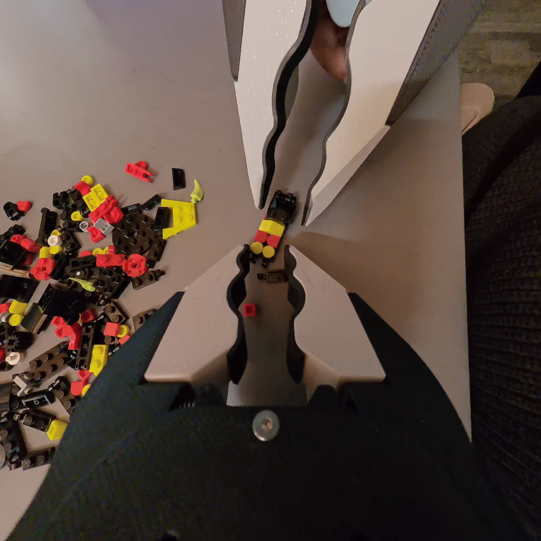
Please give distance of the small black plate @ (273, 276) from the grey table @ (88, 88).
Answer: 0.239 meters
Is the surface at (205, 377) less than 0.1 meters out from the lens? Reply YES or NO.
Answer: YES
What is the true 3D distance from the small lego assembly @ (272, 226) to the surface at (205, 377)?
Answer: 0.104 meters
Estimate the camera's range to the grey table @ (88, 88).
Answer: 0.201 meters
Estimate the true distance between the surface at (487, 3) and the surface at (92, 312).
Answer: 2.052 meters
